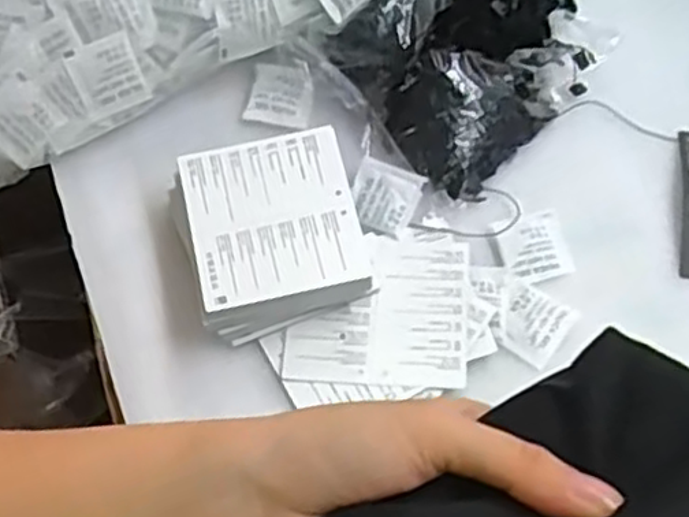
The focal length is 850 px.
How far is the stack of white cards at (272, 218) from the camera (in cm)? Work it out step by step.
Endpoints: (247, 142), (297, 318)
Actual span ≈ 10.2 cm
Span in pixels = √((297 - 247)² + (318 - 142)²) = 183 px
Distance = focal length × actual span / span in pixels = 850 × 10.2 / 183 = 47.4 cm
